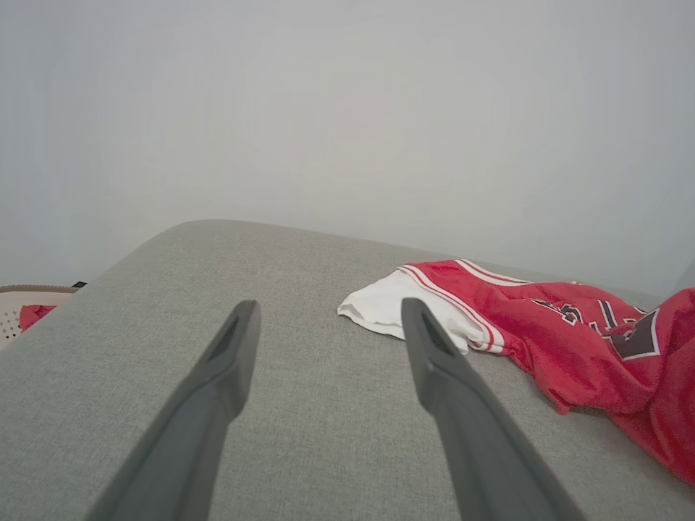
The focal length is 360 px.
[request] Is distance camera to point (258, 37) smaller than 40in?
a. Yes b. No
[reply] a
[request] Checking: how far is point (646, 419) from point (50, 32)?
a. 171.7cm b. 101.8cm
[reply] b
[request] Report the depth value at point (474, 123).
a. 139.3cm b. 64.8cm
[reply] b
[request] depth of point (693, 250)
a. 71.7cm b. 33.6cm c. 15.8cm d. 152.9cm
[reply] a
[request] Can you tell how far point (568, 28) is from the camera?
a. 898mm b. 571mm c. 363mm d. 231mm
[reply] b
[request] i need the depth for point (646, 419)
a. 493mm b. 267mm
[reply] b
